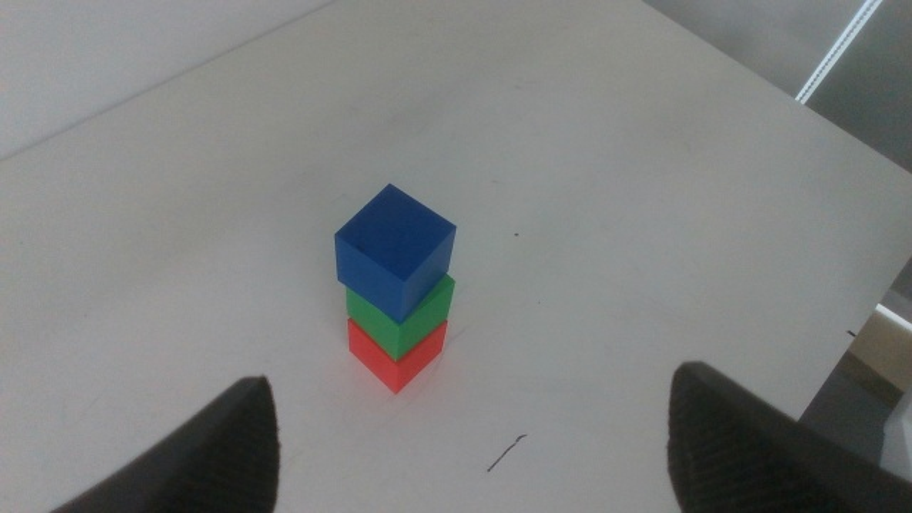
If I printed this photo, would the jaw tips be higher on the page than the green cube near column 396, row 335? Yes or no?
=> No.
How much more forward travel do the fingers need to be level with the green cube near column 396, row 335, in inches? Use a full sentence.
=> The remaining forward travel before the fingers are even with the green cube near column 396, row 335 is 10.1in.
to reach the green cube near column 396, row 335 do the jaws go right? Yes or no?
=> No.
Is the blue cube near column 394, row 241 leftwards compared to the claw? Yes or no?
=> Yes.
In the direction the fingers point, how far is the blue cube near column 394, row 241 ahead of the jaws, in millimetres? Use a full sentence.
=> Ignoring sideways offset, the blue cube near column 394, row 241 is ahead of the fingertips along the approach axis by 237mm.
